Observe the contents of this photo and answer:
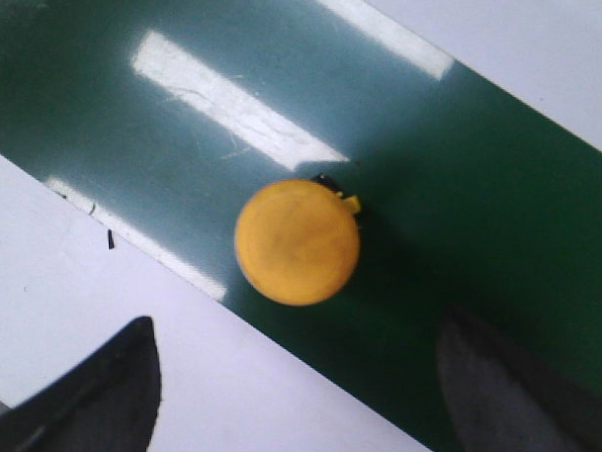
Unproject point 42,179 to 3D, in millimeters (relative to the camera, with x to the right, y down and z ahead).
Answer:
(-120, -21, 224)

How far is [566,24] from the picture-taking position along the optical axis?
0.860 feet

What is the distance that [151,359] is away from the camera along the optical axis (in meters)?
0.107

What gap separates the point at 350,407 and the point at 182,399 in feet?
0.338

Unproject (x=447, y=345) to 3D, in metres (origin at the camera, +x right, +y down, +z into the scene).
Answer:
(0.033, 0.027, 0.111)

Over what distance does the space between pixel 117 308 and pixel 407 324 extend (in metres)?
0.182

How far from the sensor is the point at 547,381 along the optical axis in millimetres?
82

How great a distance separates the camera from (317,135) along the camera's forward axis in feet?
0.687

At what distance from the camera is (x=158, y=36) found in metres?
0.212

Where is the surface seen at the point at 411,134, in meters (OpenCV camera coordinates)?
(0.046, -0.039, 0.205)

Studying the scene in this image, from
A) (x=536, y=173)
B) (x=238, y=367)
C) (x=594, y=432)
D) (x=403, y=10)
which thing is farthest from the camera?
(x=238, y=367)

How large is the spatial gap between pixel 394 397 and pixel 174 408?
152 millimetres

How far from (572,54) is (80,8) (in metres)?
0.248

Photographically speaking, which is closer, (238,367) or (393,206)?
(393,206)

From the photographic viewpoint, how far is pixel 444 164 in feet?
0.672

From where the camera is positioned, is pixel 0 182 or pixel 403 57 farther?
pixel 0 182

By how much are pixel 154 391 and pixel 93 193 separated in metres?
0.138

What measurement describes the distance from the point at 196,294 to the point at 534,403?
9.58 inches

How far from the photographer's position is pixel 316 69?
206 millimetres

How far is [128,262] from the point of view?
0.979 ft

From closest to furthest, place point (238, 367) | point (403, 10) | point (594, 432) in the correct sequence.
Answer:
1. point (594, 432)
2. point (403, 10)
3. point (238, 367)

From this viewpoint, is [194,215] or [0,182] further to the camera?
[0,182]

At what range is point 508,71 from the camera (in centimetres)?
26.6
